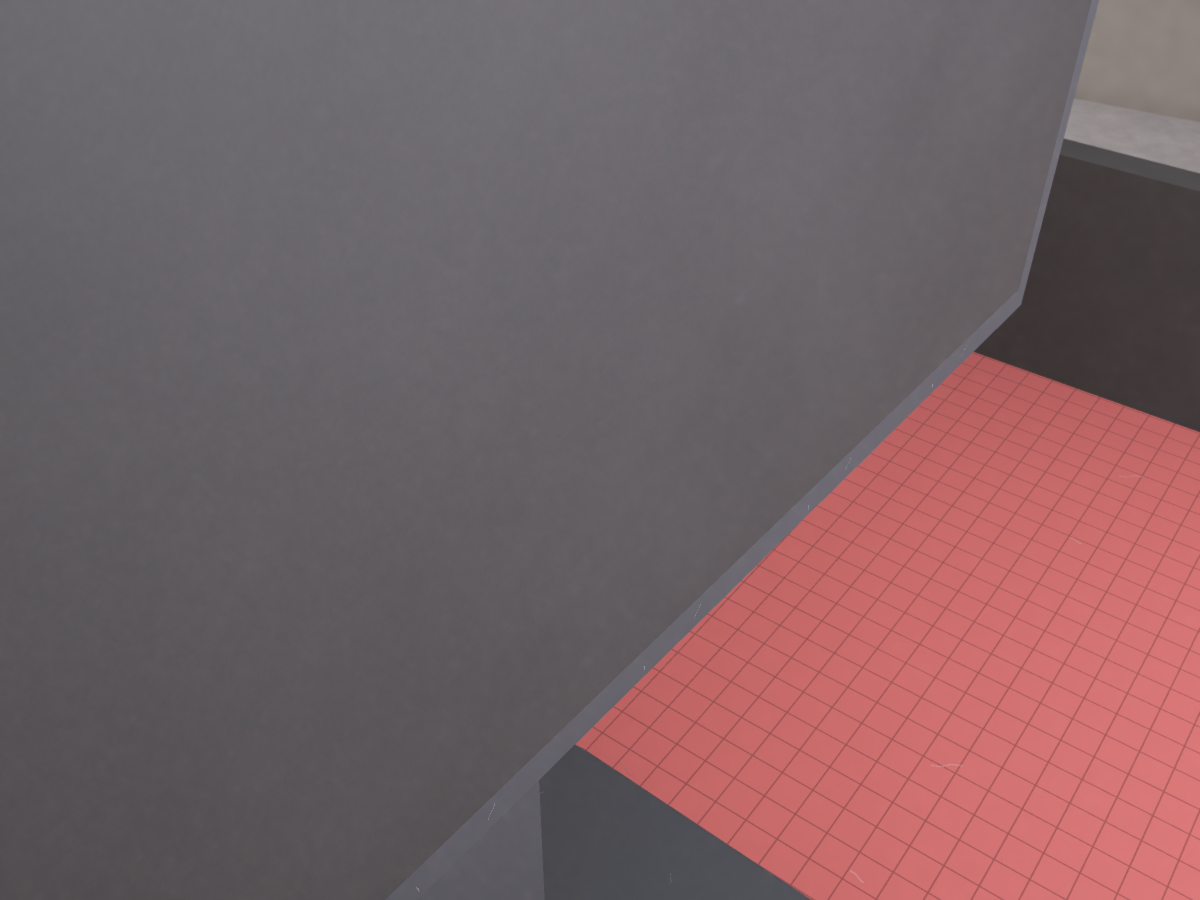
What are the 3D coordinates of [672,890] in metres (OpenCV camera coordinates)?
(0.024, 0.148, 0.402)

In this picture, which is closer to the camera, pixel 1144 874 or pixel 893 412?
pixel 893 412

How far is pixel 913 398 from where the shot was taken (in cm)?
39.0

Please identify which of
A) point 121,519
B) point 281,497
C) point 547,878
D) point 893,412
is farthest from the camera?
point 547,878

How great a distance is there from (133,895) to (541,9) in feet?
0.480

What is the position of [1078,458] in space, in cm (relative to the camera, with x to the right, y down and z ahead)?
(24.0, 0.4, 60.2)

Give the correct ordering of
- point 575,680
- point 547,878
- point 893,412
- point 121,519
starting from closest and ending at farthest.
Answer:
point 121,519, point 575,680, point 893,412, point 547,878

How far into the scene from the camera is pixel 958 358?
41.2 centimetres

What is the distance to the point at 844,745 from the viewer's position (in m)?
0.462

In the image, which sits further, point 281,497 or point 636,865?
point 636,865

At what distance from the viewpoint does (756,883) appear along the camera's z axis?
0.404 meters

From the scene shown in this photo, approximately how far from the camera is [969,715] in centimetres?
47.3

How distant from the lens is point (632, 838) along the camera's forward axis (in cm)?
41.8

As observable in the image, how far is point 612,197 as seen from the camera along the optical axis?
20.9 cm

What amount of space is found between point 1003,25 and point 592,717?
21.2 centimetres

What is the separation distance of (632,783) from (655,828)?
2.0 centimetres

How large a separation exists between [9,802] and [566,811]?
0.291 meters

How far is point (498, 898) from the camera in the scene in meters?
0.312

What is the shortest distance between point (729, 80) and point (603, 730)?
0.302 meters

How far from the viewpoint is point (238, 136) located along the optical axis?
0.468 feet

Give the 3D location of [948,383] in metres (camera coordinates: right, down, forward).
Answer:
(0.190, -0.036, 0.653)

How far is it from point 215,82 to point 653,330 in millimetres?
116

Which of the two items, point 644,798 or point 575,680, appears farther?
point 644,798
